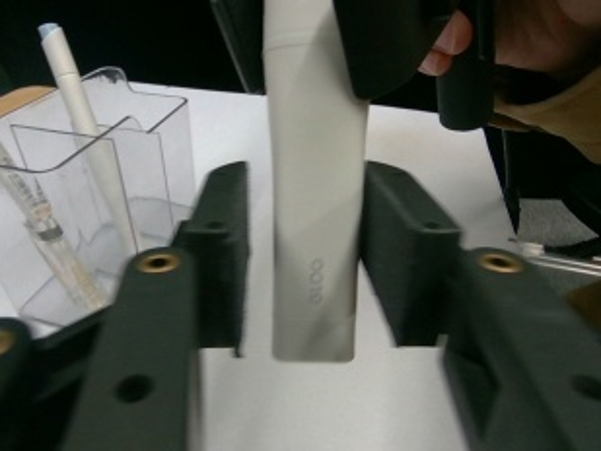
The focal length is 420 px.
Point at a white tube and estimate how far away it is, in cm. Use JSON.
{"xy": [318, 113], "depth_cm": 8.0}
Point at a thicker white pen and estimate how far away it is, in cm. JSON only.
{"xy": [53, 41], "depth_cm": 22.7}
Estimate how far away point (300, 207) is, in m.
0.09
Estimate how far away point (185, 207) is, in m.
0.29
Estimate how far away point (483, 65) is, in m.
0.19
